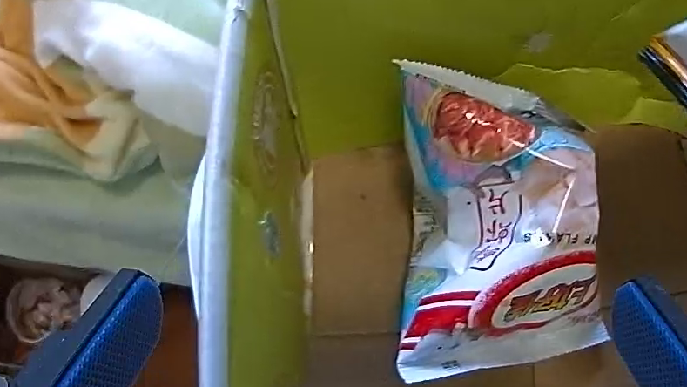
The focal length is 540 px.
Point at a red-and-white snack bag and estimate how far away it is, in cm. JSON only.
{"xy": [504, 279], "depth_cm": 18.2}
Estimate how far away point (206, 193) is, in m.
0.14
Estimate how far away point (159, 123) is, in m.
0.39
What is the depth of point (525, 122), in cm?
20.5
